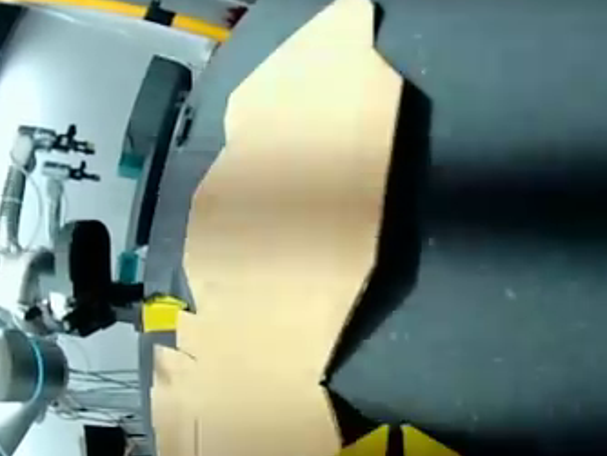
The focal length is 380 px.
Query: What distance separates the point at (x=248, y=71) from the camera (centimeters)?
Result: 34.1 cm.
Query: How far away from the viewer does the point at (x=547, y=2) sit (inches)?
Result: 3.2 in.
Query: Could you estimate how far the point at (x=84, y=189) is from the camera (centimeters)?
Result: 268.5 cm.
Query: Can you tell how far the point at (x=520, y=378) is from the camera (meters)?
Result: 0.069 m.
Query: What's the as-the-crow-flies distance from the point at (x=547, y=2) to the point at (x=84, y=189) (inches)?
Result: 126.0 in.
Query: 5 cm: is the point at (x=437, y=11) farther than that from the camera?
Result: Yes.
